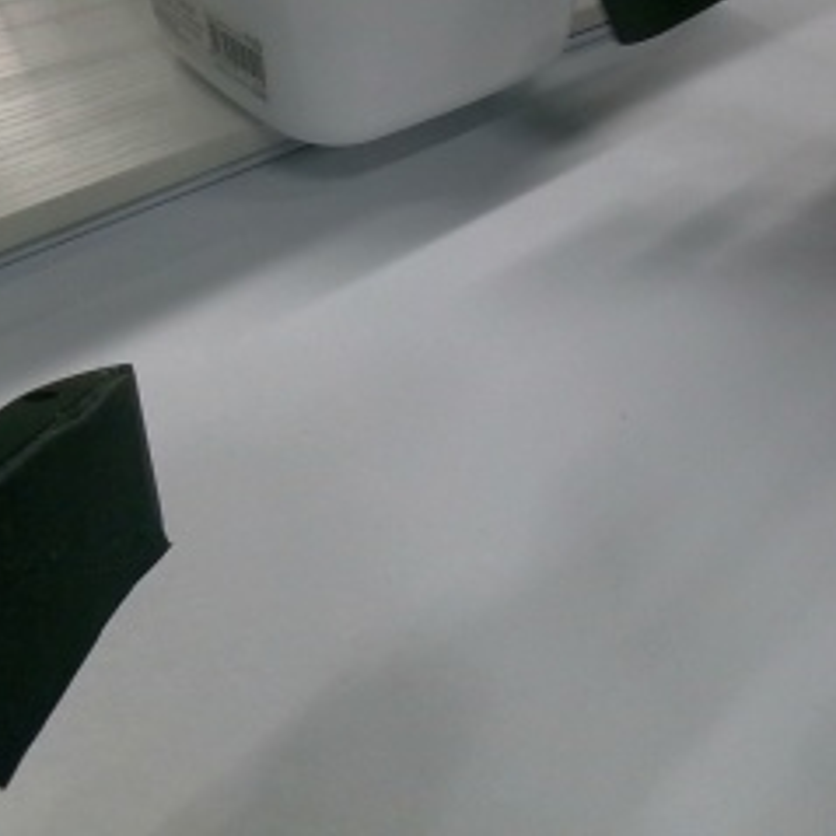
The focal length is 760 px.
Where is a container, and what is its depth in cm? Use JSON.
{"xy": [369, 57], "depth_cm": 20.5}
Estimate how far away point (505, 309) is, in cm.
21.2
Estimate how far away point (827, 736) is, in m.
0.145
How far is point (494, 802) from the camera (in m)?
0.133
